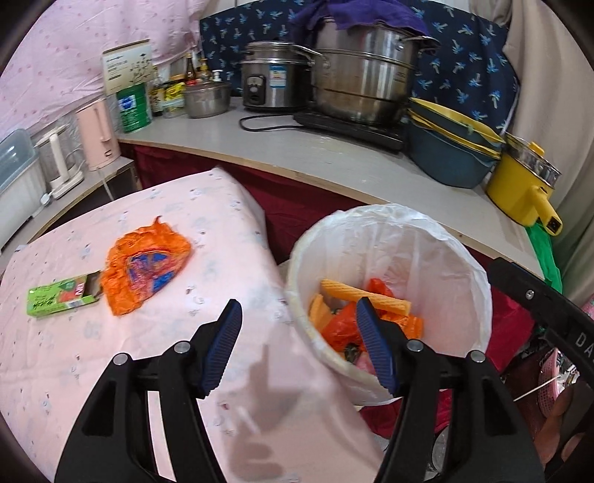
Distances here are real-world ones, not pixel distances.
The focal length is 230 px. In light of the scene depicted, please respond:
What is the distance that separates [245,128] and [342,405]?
1.936 feet

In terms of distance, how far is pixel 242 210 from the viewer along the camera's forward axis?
33.0 centimetres

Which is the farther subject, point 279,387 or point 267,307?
point 267,307

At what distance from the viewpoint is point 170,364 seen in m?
0.06

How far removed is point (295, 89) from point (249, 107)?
0.16 metres

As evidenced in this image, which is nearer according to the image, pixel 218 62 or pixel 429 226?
pixel 429 226

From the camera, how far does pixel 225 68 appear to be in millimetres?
890

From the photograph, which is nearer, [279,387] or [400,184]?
[279,387]

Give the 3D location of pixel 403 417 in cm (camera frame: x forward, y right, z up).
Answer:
(4.2, 2.8, -4.7)

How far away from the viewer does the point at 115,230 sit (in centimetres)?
28.9

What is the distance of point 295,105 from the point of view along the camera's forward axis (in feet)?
2.17

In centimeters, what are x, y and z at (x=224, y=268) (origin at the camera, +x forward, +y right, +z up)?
(24.9, -8.3, -3.1)

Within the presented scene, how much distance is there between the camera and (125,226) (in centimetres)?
29.5

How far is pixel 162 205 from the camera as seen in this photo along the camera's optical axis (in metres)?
0.33

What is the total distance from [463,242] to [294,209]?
0.39 m

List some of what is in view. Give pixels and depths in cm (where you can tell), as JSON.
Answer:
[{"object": "pink-covered table", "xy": [87, 353]}, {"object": "yellow foam fruit net", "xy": [366, 295]}, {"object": "orange snack wrapper", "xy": [147, 269], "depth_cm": 22.0}, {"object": "yellow electric pot", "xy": [524, 189]}, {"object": "rice cooker", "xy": [274, 80], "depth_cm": 57.3}, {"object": "pink kettle", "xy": [98, 135]}]

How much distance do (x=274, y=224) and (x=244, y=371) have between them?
1.554 feet

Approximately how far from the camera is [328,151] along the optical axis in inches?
17.17
